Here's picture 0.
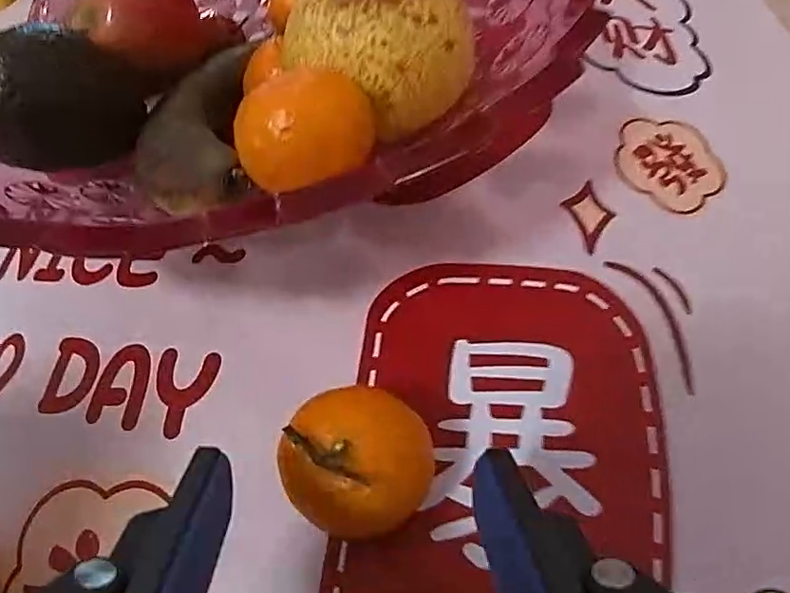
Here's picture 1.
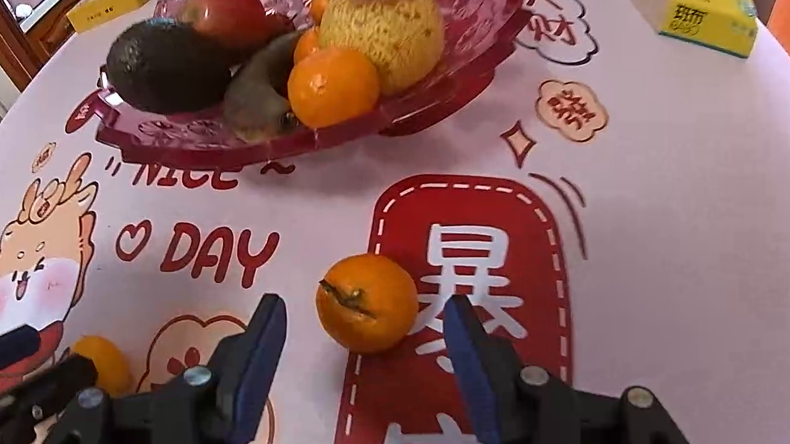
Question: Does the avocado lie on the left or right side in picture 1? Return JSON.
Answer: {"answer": "left"}

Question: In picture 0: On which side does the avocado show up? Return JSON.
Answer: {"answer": "left"}

